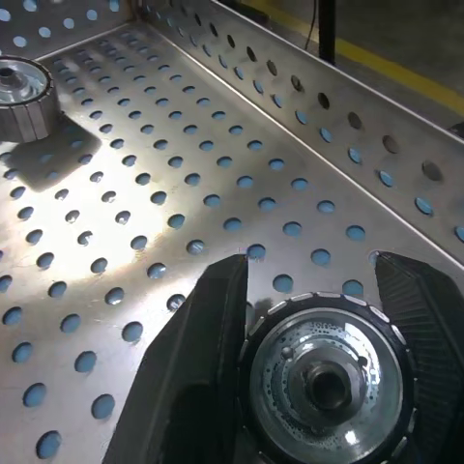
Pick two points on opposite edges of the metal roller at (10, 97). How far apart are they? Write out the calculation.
True size ≈ 3.9 cm
Edge pixels: (0, 56), (22, 142)
Apparent size = sqrt((22 - 0)^2 + (142 - 56)^2) = 89 px
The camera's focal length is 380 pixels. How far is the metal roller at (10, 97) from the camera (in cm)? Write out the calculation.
Depth = focal length * true size / apparent size = 380 * 3.9 / 89 = 16.7 cm
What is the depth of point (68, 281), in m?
0.129
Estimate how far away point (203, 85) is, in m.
0.191
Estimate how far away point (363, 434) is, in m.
0.079
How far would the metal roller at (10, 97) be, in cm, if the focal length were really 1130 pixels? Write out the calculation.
Depth = focal length * true size / apparent size = 1130 * 3.9 / 89 = 49.5 cm
